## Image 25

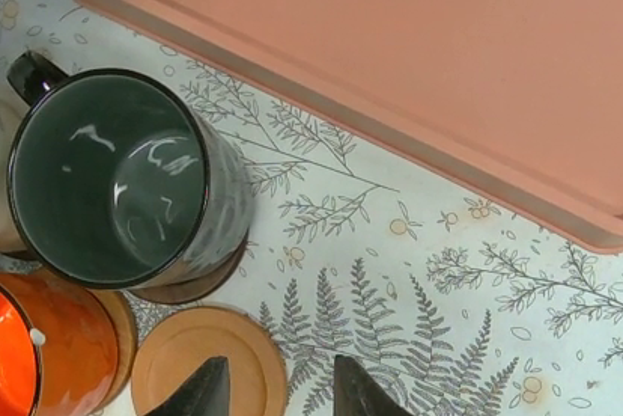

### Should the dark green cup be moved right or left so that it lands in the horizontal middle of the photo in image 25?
Right

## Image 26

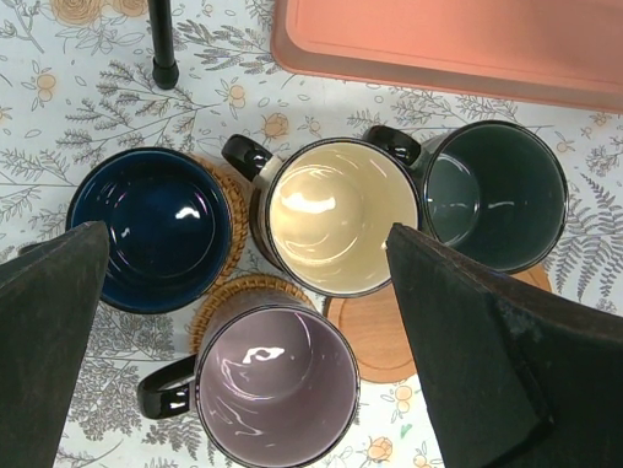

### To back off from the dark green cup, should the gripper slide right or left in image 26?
Left

